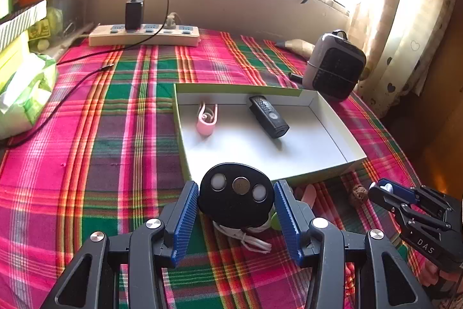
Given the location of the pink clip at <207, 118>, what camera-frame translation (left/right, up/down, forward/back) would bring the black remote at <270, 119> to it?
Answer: 7.7 cm to the left; 0.1 cm up; 0.9 cm back.
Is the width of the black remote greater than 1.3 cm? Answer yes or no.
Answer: Yes.
